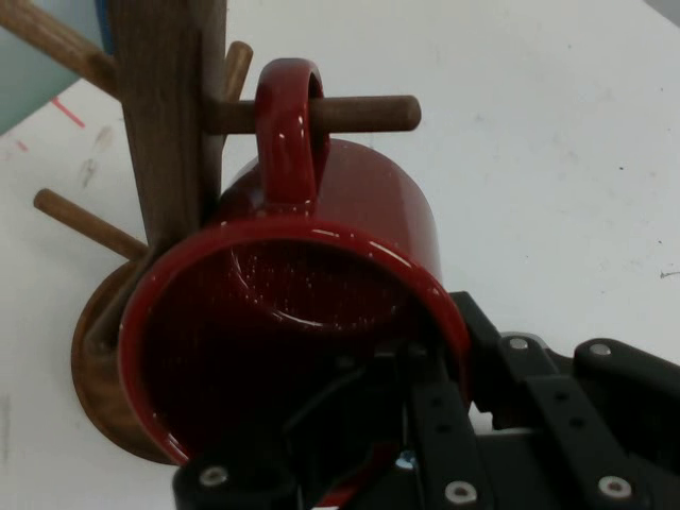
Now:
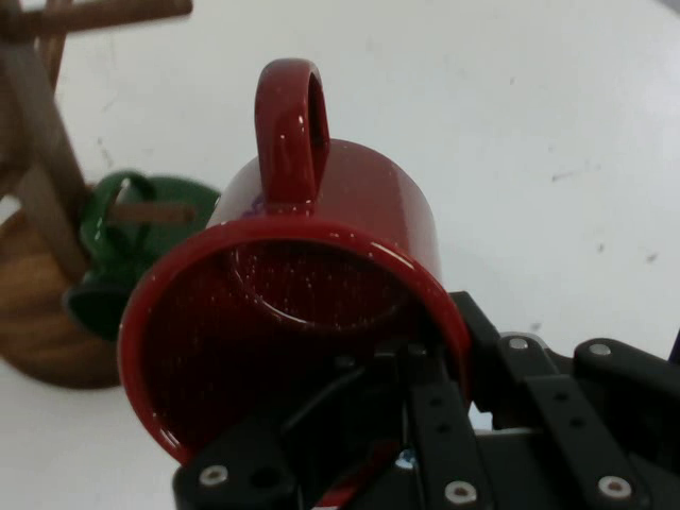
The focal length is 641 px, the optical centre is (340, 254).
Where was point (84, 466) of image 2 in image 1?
out of view
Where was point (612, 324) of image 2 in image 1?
out of view
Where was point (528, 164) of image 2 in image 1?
[636, 258]
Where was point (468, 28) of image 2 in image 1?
[577, 111]
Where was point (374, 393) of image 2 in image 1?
moved
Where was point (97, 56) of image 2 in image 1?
hidden
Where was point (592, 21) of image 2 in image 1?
out of view
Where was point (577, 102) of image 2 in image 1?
out of view
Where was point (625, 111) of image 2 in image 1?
out of view
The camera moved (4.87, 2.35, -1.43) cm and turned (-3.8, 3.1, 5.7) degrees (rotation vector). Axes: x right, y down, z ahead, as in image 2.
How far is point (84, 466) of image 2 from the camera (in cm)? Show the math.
Match in image 1: out of view, so can't triangulate
Depth ≈ 39.4 cm
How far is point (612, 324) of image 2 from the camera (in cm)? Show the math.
Match in image 1: out of view, so can't triangulate
Depth ≈ 51.8 cm
